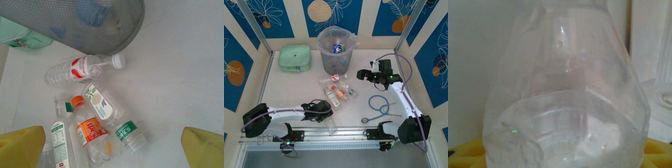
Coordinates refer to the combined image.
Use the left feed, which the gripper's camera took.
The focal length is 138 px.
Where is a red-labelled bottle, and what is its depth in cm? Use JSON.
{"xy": [82, 68], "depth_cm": 30.2}
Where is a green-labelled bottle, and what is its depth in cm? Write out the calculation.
Pixel: (127, 133)
Opposite edges: (89, 83), (138, 148)
Size in pixels = √((138 − 89)² + (148 − 83)²) = 81 px
Real size ≈ 15.5 cm
Distance from the camera = focal length × real size / size in pixels = 138 × 15.5 / 81 = 26.4 cm
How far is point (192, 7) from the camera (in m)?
0.269
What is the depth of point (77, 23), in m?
0.212
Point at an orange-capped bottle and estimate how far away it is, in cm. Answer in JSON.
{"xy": [89, 129], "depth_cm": 27.3}
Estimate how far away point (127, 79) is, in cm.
31.2
